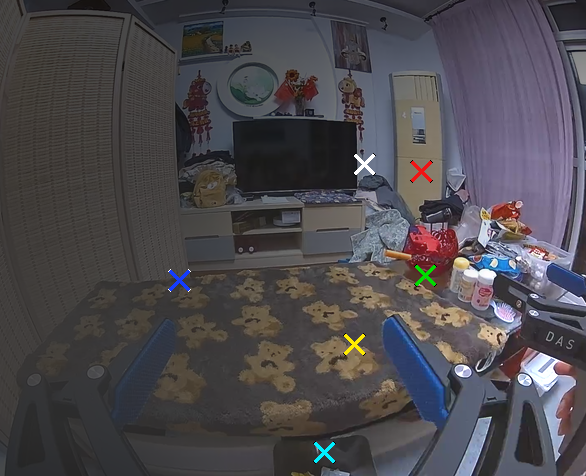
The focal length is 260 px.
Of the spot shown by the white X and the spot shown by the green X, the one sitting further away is the spot shown by the white X.
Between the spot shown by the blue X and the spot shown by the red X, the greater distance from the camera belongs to the spot shown by the red X.
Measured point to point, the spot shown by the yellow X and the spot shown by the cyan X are 23.6 cm apart.
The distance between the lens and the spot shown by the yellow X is 47.0 cm.
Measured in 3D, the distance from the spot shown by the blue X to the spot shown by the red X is 203.9 cm.
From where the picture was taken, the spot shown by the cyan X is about 36.4 cm away.
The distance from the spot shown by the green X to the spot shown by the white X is 179.5 cm.
